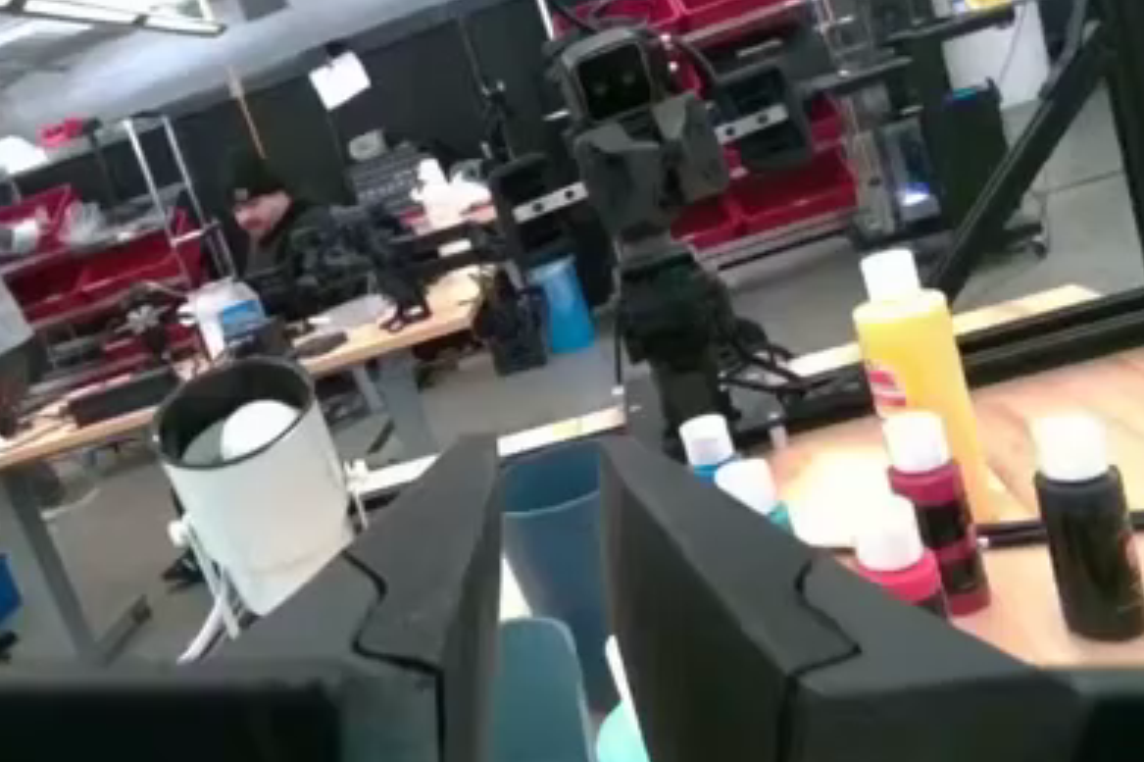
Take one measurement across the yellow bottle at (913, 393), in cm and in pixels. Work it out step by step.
True span ≈ 4.5 cm
Edges: (878, 405), (962, 378)
Apparent span = sqrt((962 - 878)^2 + (405 - 378)^2) = 88 px
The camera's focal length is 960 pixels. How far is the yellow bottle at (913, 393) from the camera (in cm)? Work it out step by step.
Depth = focal length * true span / apparent span = 960 * 4.5 / 88 = 49.1 cm
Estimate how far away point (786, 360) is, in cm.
89.5
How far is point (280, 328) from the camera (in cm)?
239.6
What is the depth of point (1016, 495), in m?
0.555
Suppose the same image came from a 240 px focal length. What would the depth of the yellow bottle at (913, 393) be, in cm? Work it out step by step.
Depth = focal length * true span / apparent span = 240 * 4.5 / 88 = 12.3 cm
